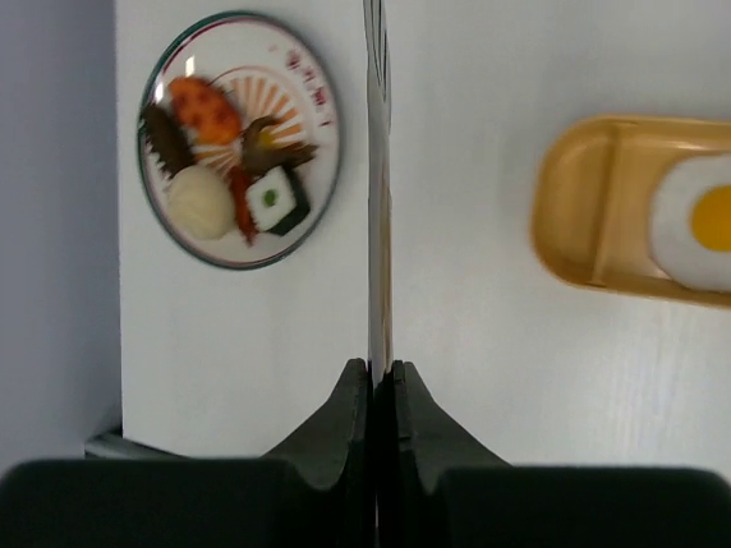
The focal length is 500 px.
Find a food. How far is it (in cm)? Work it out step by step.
Location: (726, 211)
Opposite edges: (725, 155), (725, 291)
Span in pixels = 291 - 155 = 136 px
True span ≈ 8.2 cm
Distance = focal length × true span / span in pixels = 500 × 8.2 / 136 = 30.1 cm
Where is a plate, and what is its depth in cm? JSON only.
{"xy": [240, 63], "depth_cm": 39.9}
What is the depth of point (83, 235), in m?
0.500
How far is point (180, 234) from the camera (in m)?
0.430
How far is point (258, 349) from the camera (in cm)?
44.3
